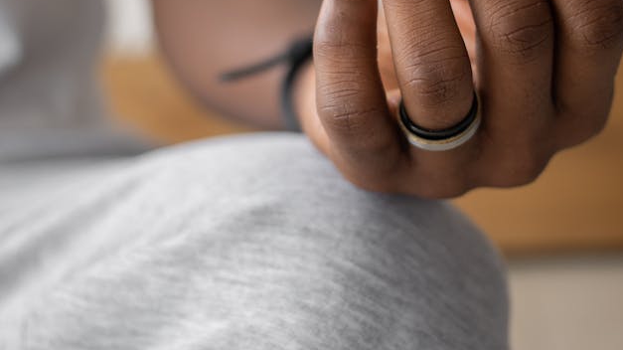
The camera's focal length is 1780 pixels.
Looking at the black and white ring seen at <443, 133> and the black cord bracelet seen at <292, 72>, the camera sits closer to the black and white ring.
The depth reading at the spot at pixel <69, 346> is 52.7 centimetres.
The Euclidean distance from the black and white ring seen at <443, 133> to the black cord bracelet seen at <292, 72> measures 13.7 centimetres.
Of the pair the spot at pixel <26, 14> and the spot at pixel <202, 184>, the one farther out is the spot at pixel <26, 14>.
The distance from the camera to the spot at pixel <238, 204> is 53.6 centimetres.
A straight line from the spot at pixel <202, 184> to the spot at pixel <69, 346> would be 6.5 centimetres long.
